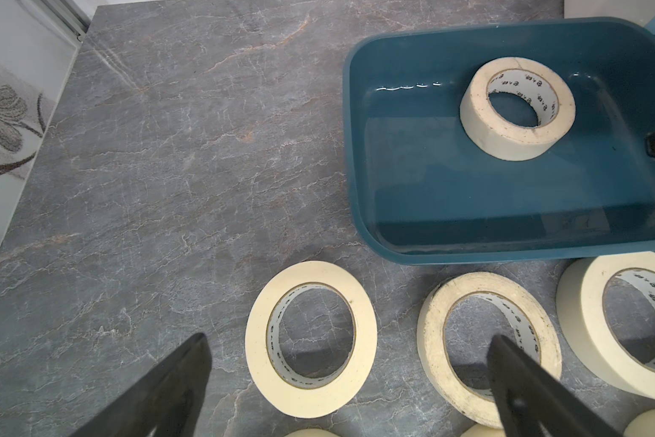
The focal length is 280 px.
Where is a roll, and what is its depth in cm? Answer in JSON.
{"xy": [520, 76], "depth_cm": 34.4}
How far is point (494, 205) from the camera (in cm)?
31.6
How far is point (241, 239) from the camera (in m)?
0.319
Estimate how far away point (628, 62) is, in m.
0.341
